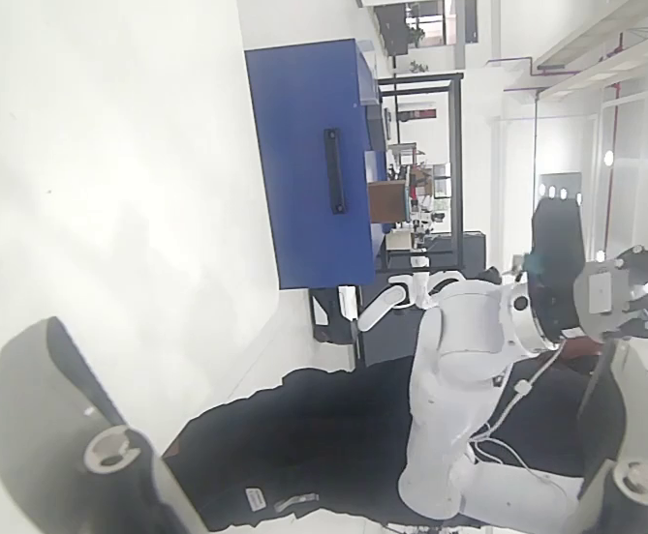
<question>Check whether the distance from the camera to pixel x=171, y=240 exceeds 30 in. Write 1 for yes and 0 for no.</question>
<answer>0</answer>
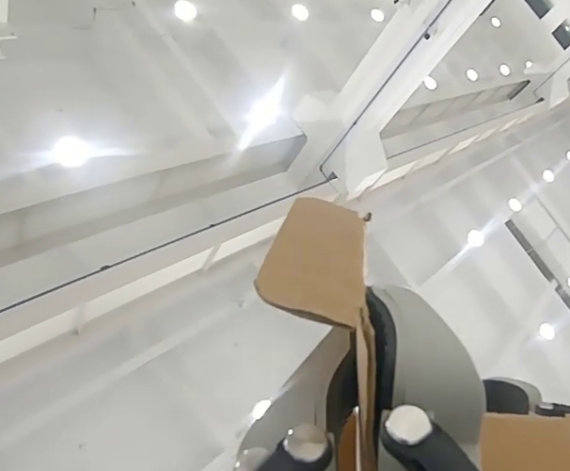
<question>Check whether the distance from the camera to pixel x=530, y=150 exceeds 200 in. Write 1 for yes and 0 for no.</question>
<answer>1</answer>
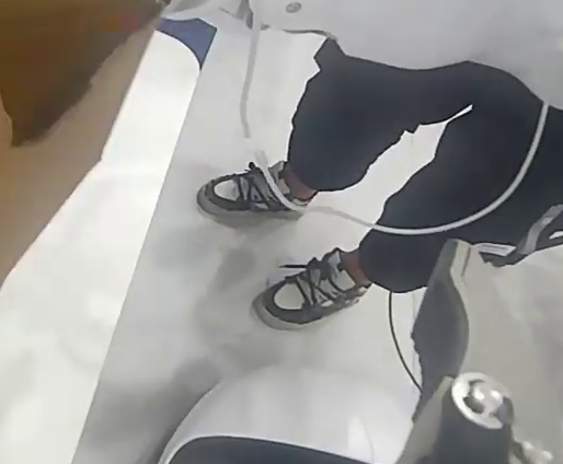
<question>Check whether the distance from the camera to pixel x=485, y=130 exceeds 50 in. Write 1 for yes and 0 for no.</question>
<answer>0</answer>
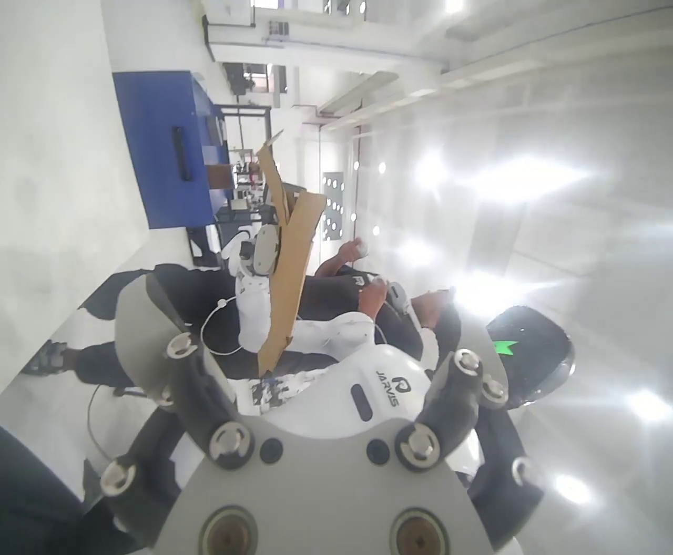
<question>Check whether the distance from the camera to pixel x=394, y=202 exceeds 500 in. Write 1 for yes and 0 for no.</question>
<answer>0</answer>
